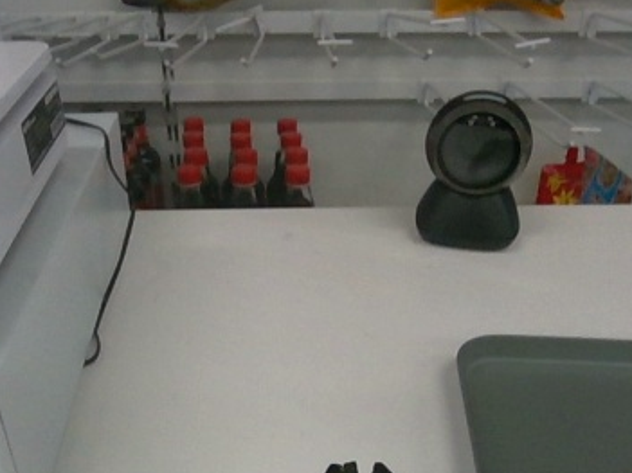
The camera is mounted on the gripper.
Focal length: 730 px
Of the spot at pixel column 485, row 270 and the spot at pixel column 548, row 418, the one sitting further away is the spot at pixel column 485, row 270.
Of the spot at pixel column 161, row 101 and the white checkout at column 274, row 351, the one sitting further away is the spot at pixel column 161, row 101.
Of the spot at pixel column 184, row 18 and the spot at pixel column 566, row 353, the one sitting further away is the spot at pixel column 184, row 18.
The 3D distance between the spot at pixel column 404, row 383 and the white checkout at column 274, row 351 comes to 9.7 cm.
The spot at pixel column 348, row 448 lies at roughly 42.8 cm from the camera.
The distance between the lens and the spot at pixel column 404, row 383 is 48.6 cm.
